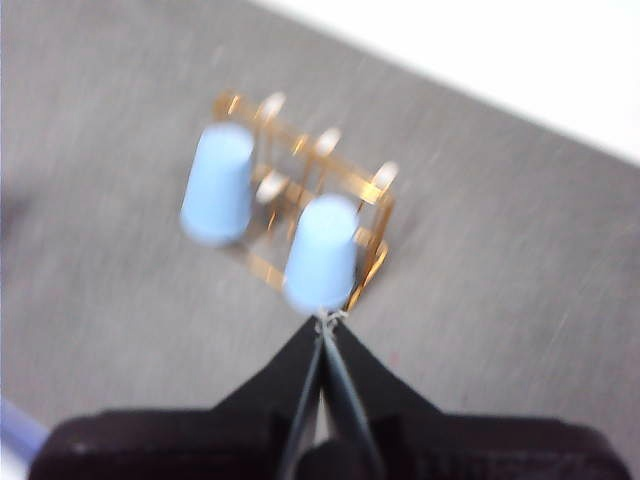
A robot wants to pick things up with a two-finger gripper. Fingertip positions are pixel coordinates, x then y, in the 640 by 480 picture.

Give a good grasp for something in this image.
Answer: [[190, 152], [254, 186]]

